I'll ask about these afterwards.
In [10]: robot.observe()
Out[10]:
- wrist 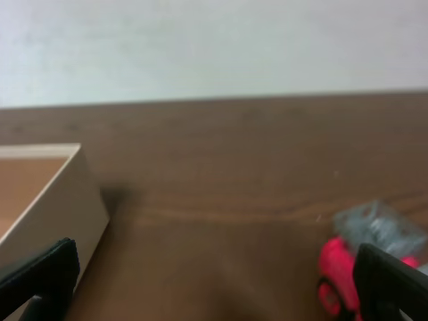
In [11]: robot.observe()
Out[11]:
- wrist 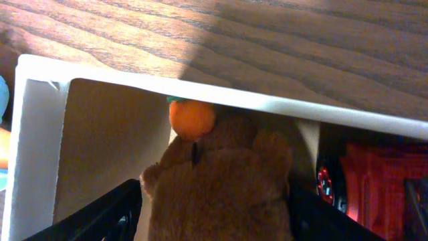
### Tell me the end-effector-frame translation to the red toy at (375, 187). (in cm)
6.9 right, 0.7 up, 0.1 back

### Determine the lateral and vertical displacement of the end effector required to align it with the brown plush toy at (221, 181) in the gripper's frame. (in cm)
0.4 right, 1.7 up

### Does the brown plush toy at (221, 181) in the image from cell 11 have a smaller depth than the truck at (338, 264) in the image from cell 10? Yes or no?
Yes

